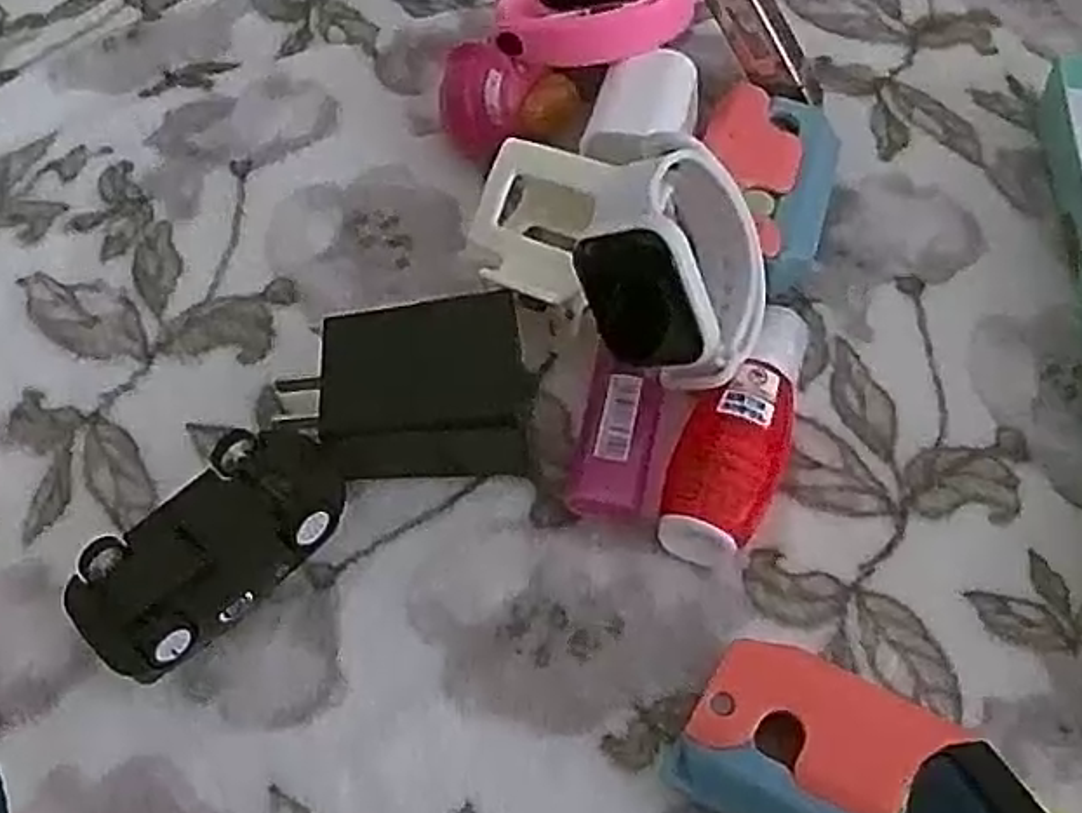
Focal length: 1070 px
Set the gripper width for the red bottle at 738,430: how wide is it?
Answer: 2.7 cm
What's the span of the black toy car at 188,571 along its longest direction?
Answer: 7.4 cm
